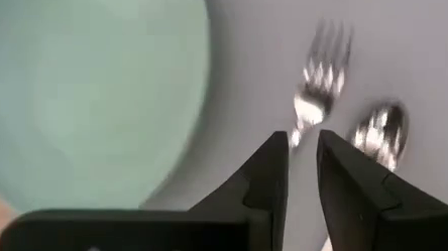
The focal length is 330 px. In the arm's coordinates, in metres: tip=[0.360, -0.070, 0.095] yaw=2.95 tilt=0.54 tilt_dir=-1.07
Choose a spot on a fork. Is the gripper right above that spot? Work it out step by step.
Fork: at (320, 88)
Spot straight below the gripper: (348, 129)
Offset right in the picture ≈ -0.017 m
Offset up in the picture ≈ 0.025 m
Picture right, in the arm's axes = (cos(yaw), sin(yaw)) = (cos(2.95), sin(2.95)) = (-0.982, 0.190)
Picture up, in the arm's axes = (-sin(yaw), cos(yaw)) = (-0.190, -0.982)
Move = offset right × picture right + offset up × picture up = -0.017 × (-0.982, 0.190) + 0.025 × (-0.190, -0.982) = (0.012, -0.028) m
New position = tip + move = (0.360, -0.070) + (0.012, -0.028) = (0.372, -0.098) m
Distance to move = √(0.012² + (-0.028)²) = 0.030 m
Lined up (within 0.02 m)? 0.030 ≥ 0.02, so no
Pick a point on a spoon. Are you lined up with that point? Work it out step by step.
Spoon: at (378, 136)
Spot straight below the gripper: (348, 129)
Offset right in the picture ≈ 0.018 m
Offset up in the picture ≈ -0.005 m
Picture right, in the arm's axes = (cos(yaw), sin(yaw)) = (cos(2.95), sin(2.95)) = (-0.982, 0.190)
Picture up, in the arm's axes = (-sin(yaw), cos(yaw)) = (-0.190, -0.982)
Move = offset right × picture right + offset up × picture up = 0.018 × (-0.982, 0.190) + (-0.005) × (-0.190, -0.982) = (-0.017, 0.008) m
New position = tip + move = (0.360, -0.070) + (-0.017, 0.008) = (0.343, -0.062) m
Distance to move = √((-0.017)² + 0.008²) = 0.019 m
Lined up (within 0.02 m)? 0.019 < 0.02, so yes
